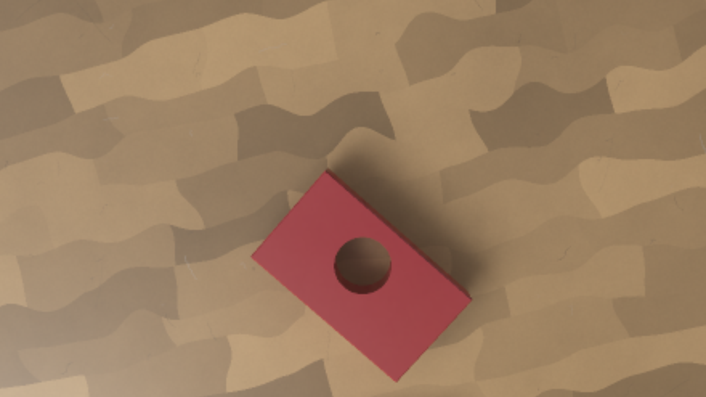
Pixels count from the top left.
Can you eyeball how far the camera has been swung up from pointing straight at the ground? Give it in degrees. About 4°
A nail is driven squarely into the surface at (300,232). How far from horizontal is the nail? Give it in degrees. About 90°
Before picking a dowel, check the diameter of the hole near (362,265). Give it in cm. About 2 centimetres
